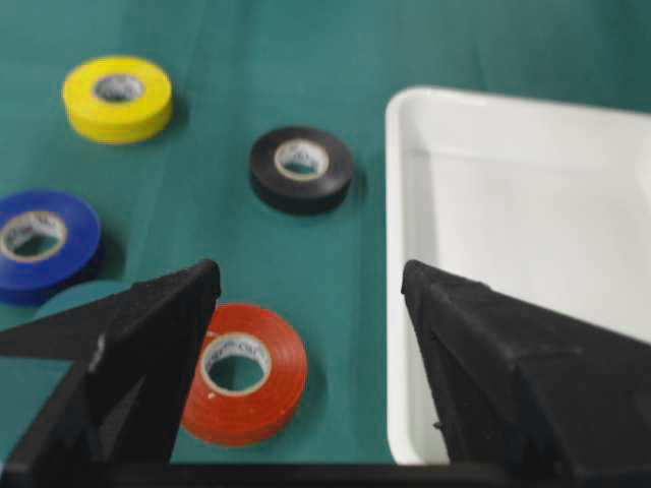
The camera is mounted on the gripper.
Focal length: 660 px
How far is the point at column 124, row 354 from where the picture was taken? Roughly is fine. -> The z-distance from the camera to the point at column 124, row 354 is 4 inches.
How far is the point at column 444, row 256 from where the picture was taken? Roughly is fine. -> The z-distance from the camera to the point at column 444, row 256 is 17 inches.
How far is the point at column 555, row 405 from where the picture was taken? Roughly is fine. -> The z-distance from the camera to the point at column 555, row 405 is 3 inches.
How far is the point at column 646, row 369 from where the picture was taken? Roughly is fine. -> The z-distance from the camera to the point at column 646, row 369 is 3 inches.
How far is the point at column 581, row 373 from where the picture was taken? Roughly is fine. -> The z-distance from the camera to the point at column 581, row 373 is 3 inches.
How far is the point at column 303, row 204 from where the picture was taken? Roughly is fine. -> The z-distance from the camera to the point at column 303, row 204 is 17 inches.
